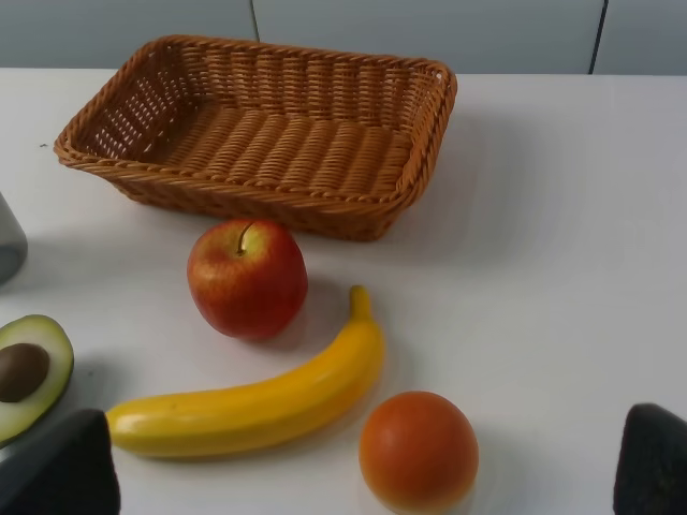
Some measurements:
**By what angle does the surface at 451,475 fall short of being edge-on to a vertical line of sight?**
37°

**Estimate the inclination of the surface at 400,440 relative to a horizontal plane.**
21°

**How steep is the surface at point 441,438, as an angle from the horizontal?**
21°

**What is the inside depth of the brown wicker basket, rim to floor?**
55 millimeters

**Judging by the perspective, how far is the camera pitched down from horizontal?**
47°

